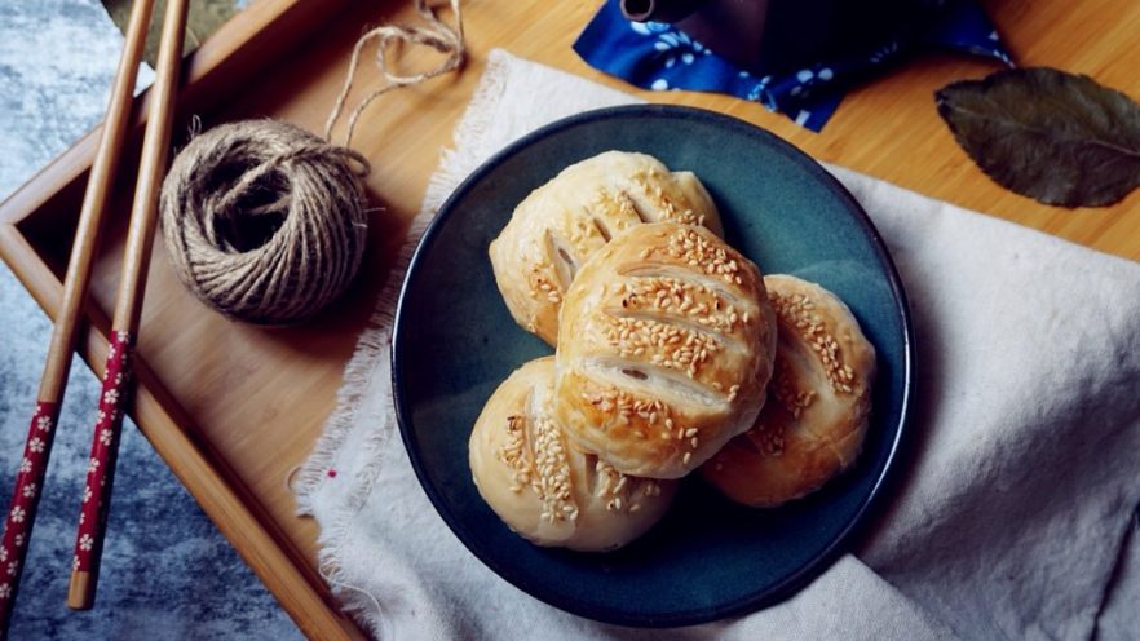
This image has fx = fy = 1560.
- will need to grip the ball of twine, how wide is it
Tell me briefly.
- Looks like 76 mm.
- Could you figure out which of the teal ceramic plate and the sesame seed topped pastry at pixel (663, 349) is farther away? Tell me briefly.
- The teal ceramic plate, by depth.
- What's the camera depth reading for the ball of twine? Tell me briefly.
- Close to 619 mm.
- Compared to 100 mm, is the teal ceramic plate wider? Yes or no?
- yes
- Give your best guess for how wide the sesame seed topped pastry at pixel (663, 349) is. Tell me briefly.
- Close to 74 mm.
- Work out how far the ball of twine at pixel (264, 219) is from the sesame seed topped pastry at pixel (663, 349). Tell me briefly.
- Roughly 180 mm.
